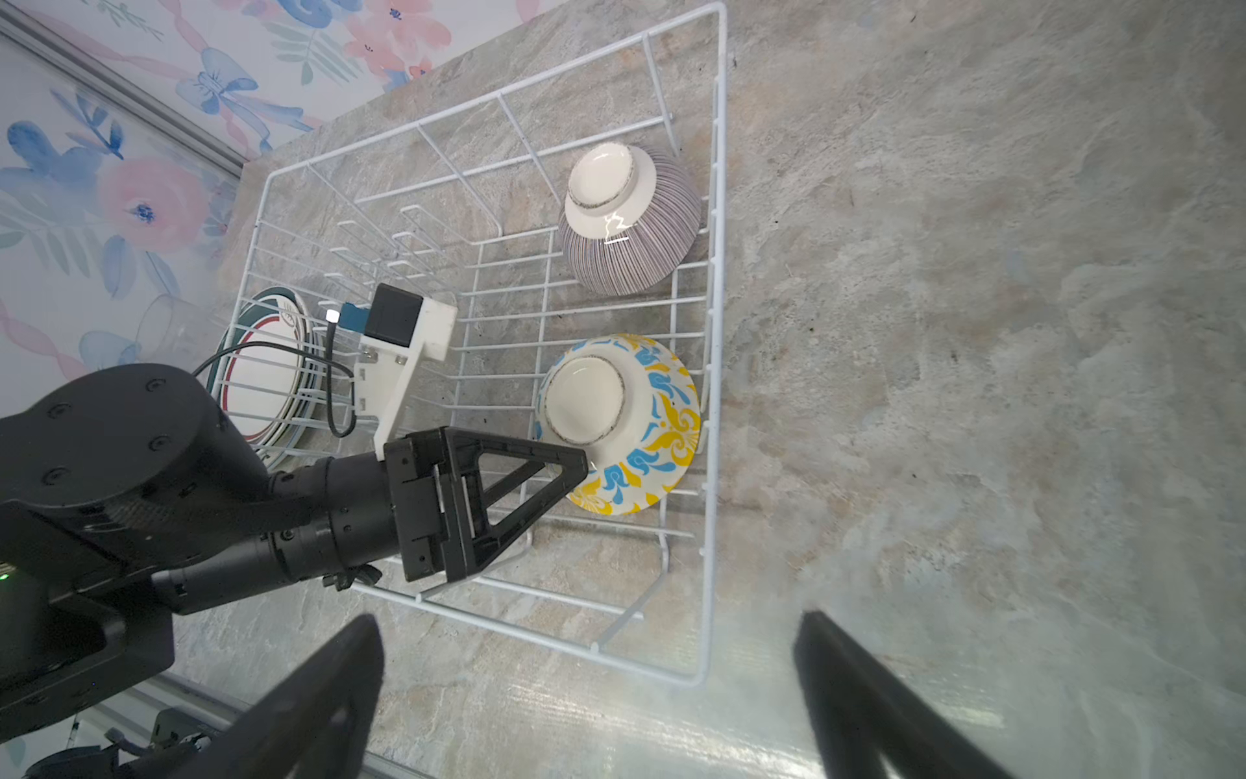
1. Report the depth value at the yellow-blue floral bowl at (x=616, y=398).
around 23.8 cm
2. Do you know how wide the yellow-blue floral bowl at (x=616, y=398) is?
around 7.8 cm
